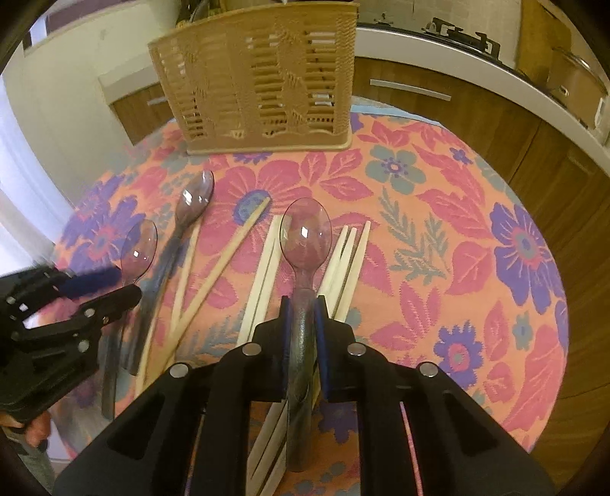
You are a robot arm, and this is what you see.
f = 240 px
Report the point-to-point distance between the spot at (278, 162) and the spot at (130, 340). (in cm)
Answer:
20.1 centimetres
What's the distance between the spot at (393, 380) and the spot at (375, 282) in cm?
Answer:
8.9 centimetres
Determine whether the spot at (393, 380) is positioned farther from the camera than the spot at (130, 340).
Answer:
no
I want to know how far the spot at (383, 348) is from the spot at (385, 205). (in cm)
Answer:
10.9 centimetres
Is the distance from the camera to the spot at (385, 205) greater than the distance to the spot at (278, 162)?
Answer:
no
